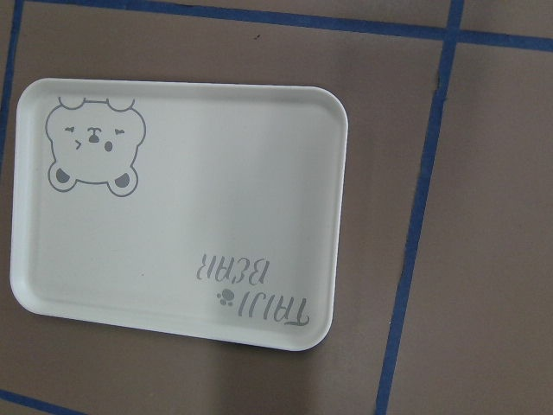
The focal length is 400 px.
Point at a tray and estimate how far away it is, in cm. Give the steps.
Location: (177, 205)
Opposite edges: (14, 207), (338, 219)
Apparent size = sqrt((338 - 14)^2 + (219 - 207)^2) = 324 px
True size ≈ 30.7 cm
Distance = focal length * true size / apparent size = 400 * 30.7 / 324 = 37.9 cm
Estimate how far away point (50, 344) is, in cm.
39.2
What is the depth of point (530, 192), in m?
0.316
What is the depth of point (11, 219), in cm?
39.4
